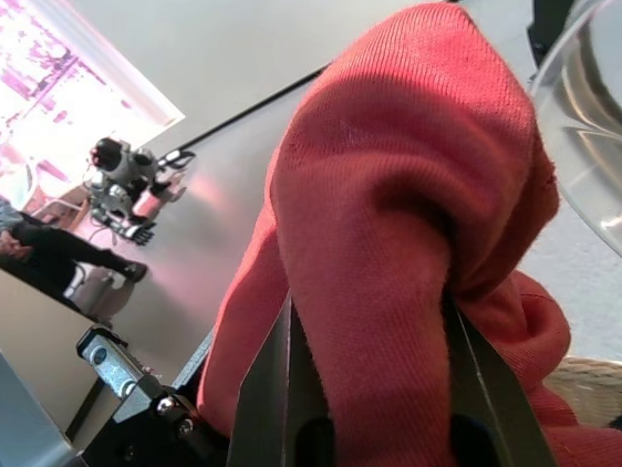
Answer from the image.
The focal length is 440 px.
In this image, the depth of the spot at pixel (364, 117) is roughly 8.0 centimetres.
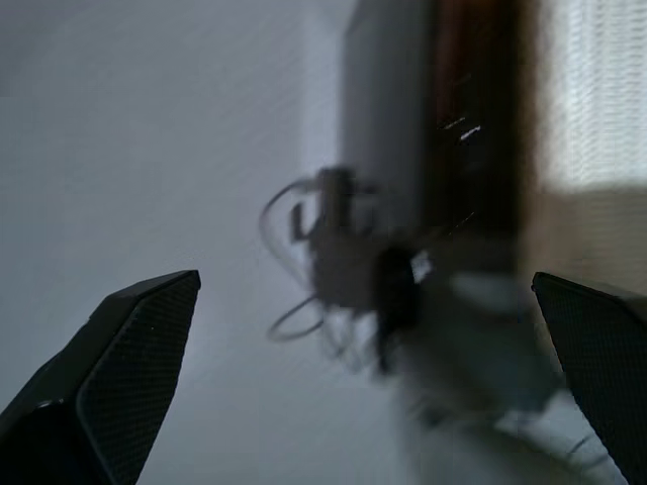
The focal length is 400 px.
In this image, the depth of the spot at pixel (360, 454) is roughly 62.3 centimetres.
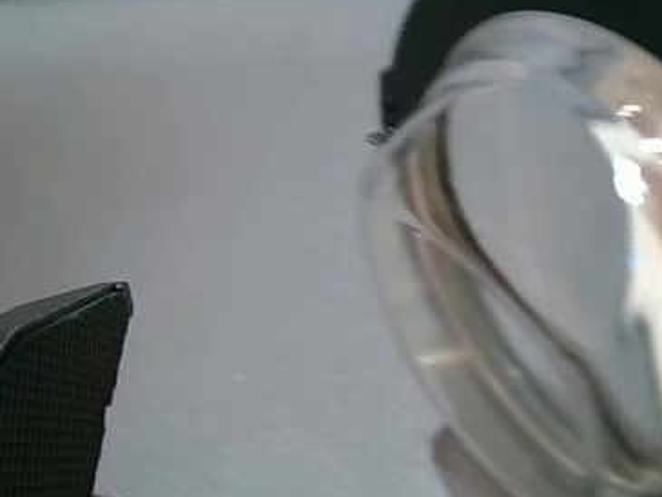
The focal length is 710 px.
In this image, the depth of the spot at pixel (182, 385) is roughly 95.6 centimetres.
